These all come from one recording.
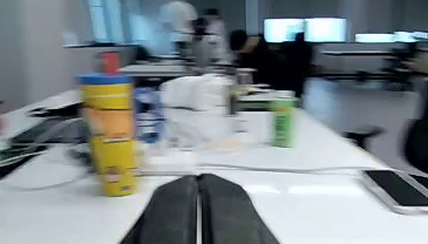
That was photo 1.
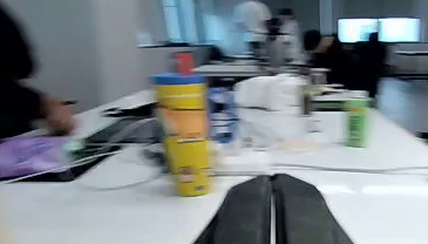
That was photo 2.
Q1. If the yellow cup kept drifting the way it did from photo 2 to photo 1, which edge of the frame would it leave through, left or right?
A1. left

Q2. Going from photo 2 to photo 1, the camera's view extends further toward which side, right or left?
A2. right

